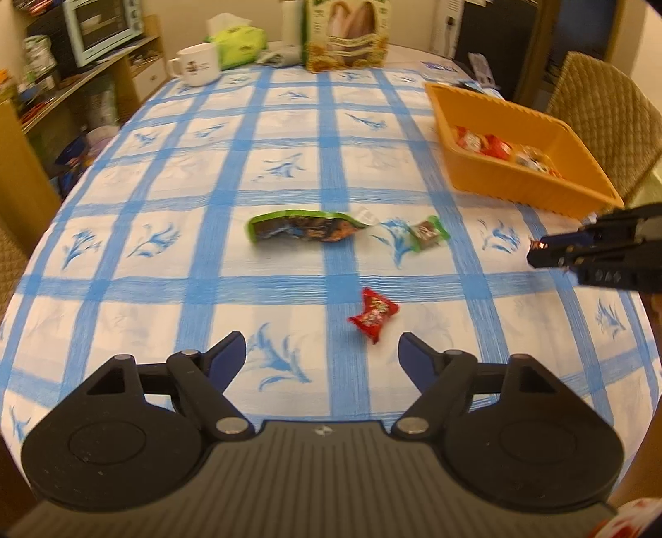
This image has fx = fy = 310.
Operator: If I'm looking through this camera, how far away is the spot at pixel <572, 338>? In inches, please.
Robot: 8.6 in
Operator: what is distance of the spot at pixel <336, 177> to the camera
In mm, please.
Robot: 337 mm
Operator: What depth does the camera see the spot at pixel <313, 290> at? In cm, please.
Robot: 25.0 cm
